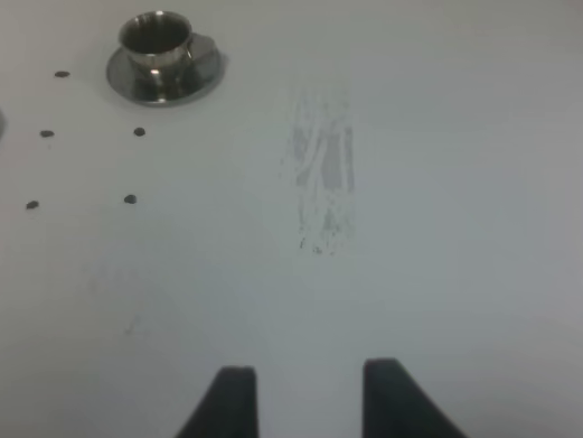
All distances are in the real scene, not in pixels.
The estimated distance from the spot at <431, 26> to the spot at <389, 222> is 23.2 centimetres.
The estimated distance from the spot at <551, 275> to the spot at <346, 352> is 13.9 centimetres.
The estimated distance from the spot at <113, 9> to the spot at <375, 299> is 39.6 centimetres.
